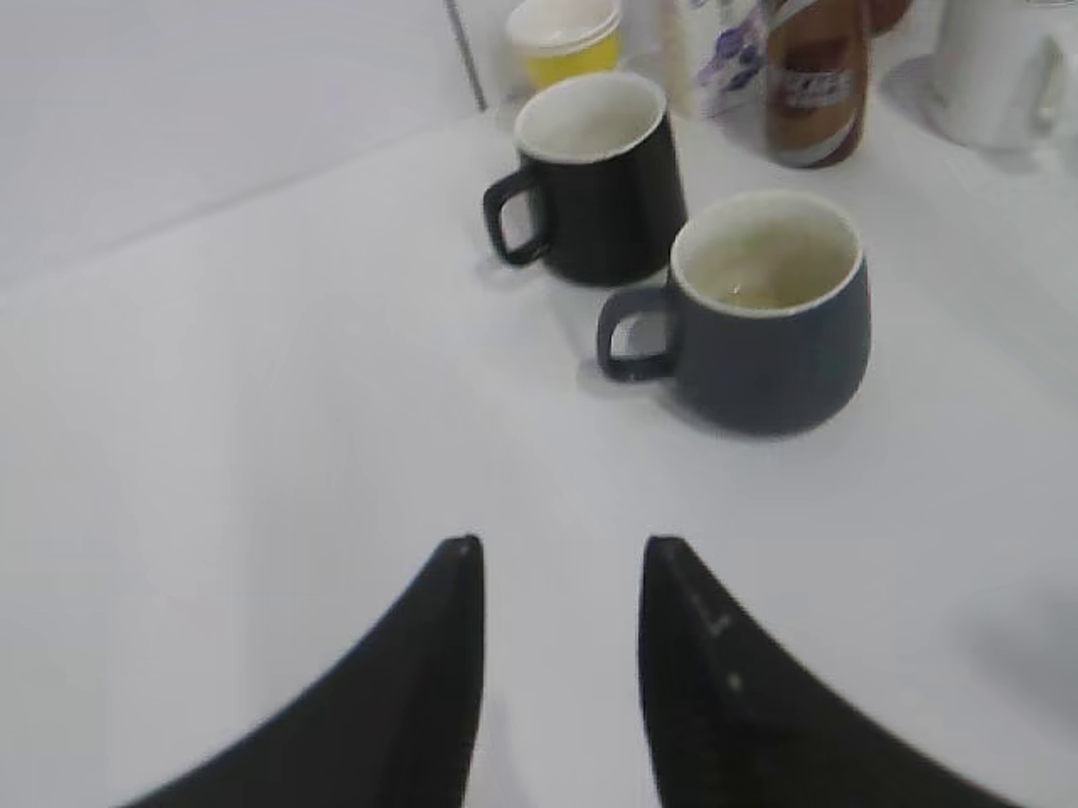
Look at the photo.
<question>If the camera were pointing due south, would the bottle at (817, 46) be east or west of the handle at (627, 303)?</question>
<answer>West.</answer>
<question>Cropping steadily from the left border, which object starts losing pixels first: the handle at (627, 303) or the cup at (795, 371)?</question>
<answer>The handle.</answer>
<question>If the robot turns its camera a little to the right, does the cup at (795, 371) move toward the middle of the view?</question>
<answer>Yes.</answer>
